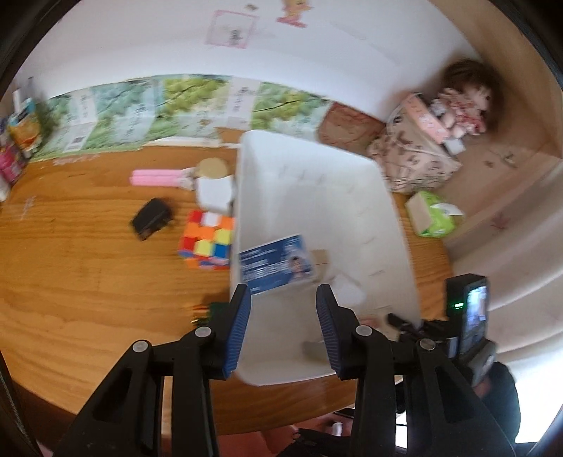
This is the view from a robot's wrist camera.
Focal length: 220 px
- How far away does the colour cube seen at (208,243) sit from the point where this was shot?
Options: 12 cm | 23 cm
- 23 cm
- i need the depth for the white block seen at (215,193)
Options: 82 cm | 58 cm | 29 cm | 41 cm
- 29 cm
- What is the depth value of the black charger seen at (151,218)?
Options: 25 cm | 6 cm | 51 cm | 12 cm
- 25 cm
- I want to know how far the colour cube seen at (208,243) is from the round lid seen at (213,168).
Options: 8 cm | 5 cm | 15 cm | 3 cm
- 15 cm
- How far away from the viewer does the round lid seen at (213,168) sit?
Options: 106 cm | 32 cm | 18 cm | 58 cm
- 32 cm
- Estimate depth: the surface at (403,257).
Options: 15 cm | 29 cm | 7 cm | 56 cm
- 29 cm
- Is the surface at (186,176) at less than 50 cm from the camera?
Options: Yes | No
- Yes
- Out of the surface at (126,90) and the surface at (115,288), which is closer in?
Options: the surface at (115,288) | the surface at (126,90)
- the surface at (115,288)
